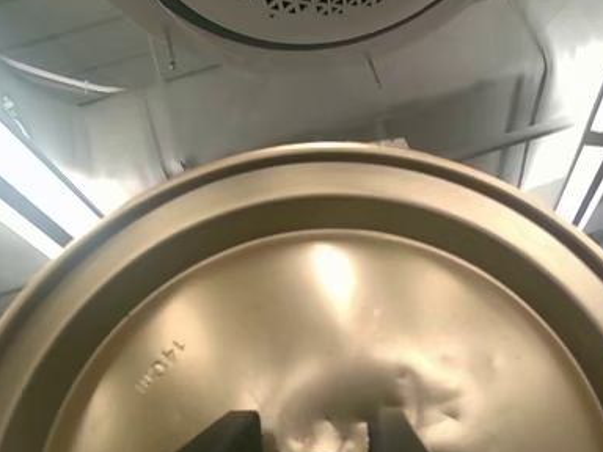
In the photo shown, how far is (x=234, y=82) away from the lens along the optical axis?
2159mm

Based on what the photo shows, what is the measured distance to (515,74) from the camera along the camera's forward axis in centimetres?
205.1

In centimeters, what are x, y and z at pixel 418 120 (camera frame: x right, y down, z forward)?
(41.6, -37.3, 216.8)

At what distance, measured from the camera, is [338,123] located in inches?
82.17

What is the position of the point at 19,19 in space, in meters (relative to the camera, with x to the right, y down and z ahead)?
(-1.122, -0.825, 2.709)

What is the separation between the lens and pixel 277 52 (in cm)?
155.4

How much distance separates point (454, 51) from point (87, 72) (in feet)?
5.778

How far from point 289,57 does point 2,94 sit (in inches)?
34.66

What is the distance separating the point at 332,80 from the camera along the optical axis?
6.795ft

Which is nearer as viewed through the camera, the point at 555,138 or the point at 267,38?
the point at 267,38

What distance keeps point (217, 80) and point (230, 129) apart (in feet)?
0.634

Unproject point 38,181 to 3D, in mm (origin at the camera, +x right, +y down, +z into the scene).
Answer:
(-698, -115, 1758)

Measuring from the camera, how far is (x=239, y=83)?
2.150 m

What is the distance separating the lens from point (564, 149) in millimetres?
2530

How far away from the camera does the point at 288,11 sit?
1434 millimetres

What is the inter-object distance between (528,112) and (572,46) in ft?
0.940

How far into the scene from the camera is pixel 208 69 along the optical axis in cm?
222.1

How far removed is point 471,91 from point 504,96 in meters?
0.147

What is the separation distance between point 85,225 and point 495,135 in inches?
58.74

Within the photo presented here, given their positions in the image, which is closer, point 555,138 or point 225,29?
point 225,29
